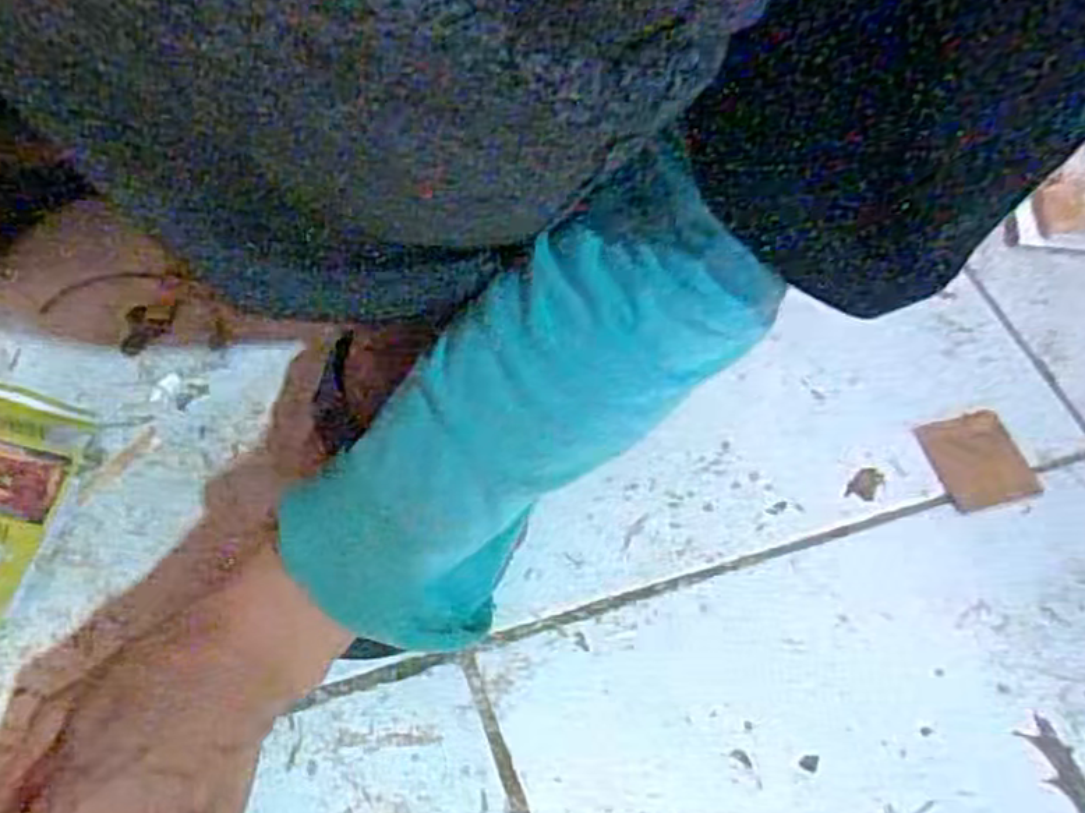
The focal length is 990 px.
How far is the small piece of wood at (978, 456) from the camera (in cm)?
43.4
